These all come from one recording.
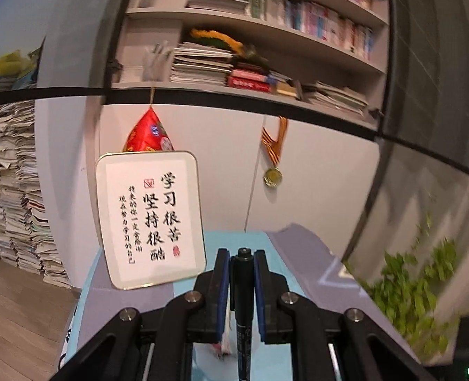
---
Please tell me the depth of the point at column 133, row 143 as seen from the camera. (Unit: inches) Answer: About 19.7 inches
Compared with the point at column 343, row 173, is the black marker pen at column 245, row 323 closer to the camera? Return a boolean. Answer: True
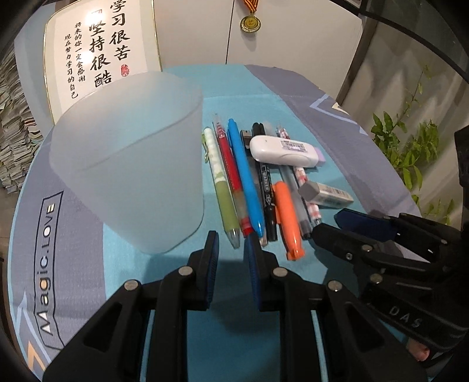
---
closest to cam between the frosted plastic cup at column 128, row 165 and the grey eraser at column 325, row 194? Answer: The frosted plastic cup
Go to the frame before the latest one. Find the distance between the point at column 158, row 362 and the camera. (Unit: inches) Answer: About 1.7 inches
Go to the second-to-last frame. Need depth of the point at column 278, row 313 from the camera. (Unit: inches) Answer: About 2.8 inches
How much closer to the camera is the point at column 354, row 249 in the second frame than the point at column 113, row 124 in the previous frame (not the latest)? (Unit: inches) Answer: 18.3 inches
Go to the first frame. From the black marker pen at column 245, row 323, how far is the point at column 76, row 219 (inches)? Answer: About 28.6 inches
